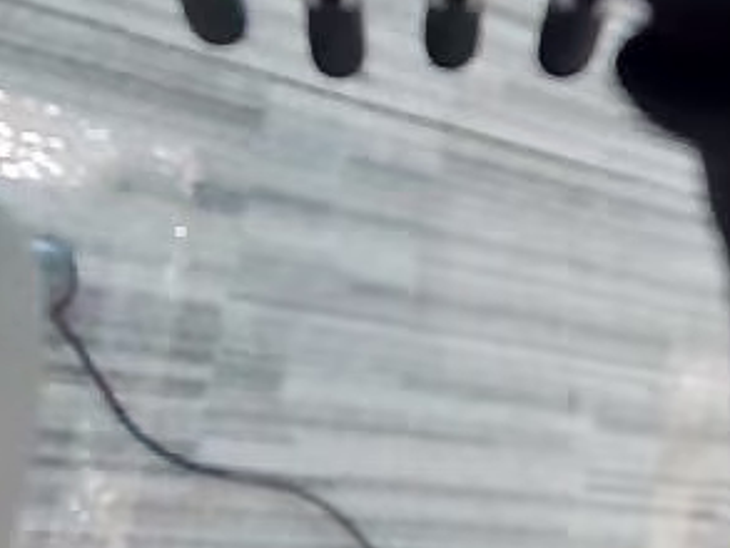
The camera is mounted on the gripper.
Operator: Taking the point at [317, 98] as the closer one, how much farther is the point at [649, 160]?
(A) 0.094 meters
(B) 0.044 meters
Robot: A
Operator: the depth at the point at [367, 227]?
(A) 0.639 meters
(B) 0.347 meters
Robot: A
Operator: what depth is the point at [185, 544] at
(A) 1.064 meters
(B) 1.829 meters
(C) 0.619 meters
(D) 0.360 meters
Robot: C
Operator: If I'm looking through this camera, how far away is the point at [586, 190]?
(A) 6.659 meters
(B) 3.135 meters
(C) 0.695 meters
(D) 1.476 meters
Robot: C
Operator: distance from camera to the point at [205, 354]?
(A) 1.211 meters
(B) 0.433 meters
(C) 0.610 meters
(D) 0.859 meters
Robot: C
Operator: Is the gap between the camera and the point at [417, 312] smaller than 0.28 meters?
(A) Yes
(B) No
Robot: B
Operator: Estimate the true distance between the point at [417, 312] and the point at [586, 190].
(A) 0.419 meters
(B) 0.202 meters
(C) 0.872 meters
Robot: B
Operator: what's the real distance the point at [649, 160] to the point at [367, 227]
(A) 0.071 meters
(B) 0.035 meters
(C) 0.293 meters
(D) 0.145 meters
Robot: C
